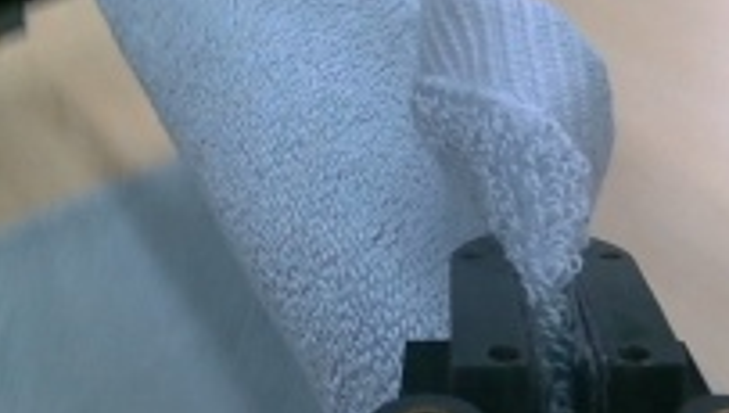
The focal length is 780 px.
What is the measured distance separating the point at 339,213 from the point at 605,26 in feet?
0.880

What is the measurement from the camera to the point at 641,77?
35.2 cm

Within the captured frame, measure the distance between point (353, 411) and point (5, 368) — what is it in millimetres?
219

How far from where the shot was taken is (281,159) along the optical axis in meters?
0.185

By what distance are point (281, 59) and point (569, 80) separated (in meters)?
0.081

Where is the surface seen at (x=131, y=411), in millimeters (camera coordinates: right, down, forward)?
(-80, 71, 279)

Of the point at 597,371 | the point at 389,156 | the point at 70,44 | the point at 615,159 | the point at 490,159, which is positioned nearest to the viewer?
the point at 597,371

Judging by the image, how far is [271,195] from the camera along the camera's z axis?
181 mm

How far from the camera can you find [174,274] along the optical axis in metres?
0.325

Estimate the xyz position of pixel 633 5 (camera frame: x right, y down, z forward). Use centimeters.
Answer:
(14.0, -10.4, 39.6)

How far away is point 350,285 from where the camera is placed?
15.7 cm

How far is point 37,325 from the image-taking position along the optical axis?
0.322 m

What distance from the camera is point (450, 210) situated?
155 millimetres

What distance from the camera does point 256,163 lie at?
188 millimetres

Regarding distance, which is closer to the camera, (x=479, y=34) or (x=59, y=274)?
(x=479, y=34)

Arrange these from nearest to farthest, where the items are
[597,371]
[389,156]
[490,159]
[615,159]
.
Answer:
[597,371] < [490,159] < [389,156] < [615,159]

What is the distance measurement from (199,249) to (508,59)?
212 millimetres

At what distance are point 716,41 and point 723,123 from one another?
0.206 feet

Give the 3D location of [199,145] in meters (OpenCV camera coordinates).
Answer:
(-0.040, -0.015, 0.204)

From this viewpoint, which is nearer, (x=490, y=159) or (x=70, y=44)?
(x=490, y=159)

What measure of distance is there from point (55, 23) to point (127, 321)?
0.931 ft

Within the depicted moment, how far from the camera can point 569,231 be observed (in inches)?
4.40

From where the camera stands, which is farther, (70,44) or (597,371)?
(70,44)
